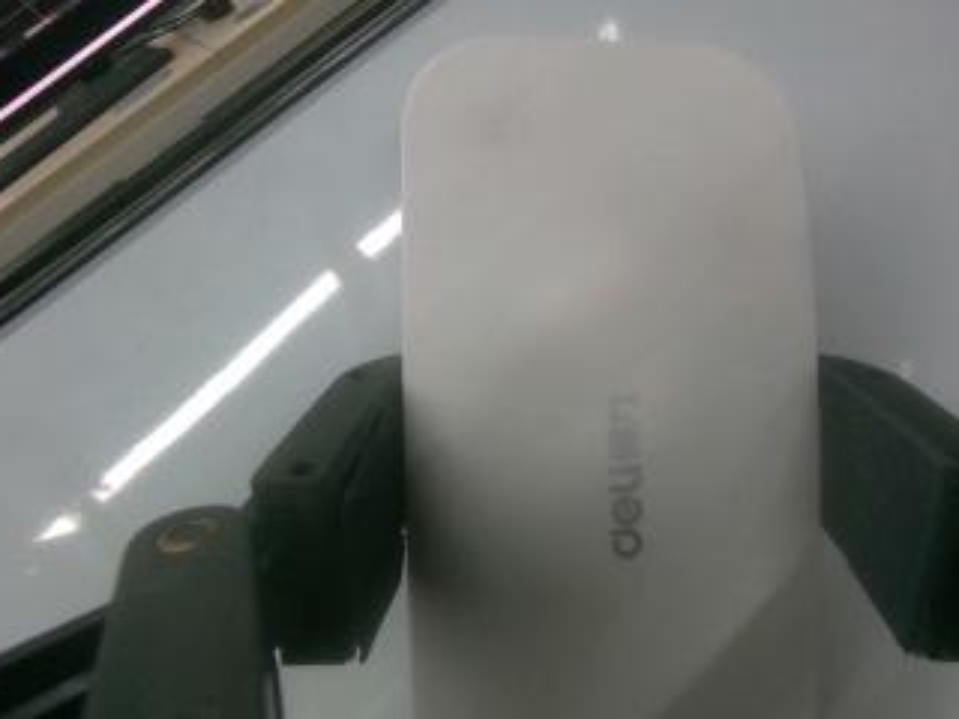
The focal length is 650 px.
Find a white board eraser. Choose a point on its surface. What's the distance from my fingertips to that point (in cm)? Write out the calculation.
Where the fingertips would meet: at (604, 403), depth: about 11.4 cm
White board eraser: at (612, 355), depth: about 9.6 cm
Forward = object depth - fingertip depth = 9.6 - 11.4 = -1.8 cm
Right of the fingertips: about 0.0 cm
Down from the fingertips: about -0.8 cm
Total distance = sqrt(forward^2 + right^2 + down^2) = sqrt((-1.8)^2 + 0.0^2 + (-0.8)^2) = 2.0 cm
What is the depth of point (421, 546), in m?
0.092
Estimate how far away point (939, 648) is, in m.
0.072
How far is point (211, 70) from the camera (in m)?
1.123
